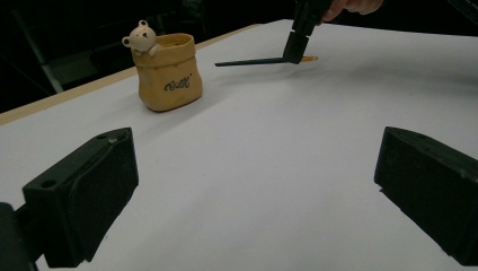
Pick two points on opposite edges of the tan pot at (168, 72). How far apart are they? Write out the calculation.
True size ≈ 6.9 cm
Edge pixels: (139, 77), (196, 67)
Size in the image = √((196 − 139)² + (77 − 67)²) = 58 px
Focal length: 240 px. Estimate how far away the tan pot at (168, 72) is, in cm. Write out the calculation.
Distance from the camera = focal length × true size ÷ size in the image = 240 × 6.9 ÷ 58 = 28.6 cm
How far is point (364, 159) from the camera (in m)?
0.220
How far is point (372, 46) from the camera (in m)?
0.458
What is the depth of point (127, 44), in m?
0.264
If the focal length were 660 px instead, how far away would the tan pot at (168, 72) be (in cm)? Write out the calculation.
Distance from the camera = focal length × true size ÷ size in the image = 660 × 6.9 ÷ 58 = 78.5 cm
